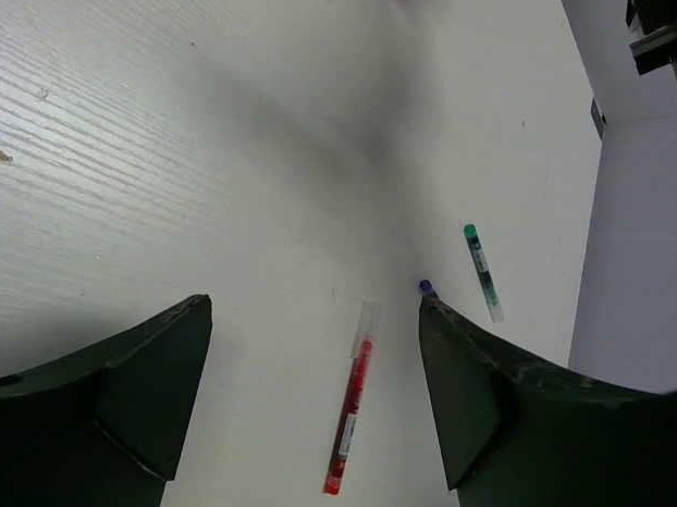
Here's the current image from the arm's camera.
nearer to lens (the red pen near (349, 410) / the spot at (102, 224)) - The spot at (102, 224)
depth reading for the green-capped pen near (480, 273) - 46.0 cm
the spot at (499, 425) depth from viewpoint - 7.9 cm
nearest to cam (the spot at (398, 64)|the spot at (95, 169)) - The spot at (95, 169)
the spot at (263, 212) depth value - 25.0 cm
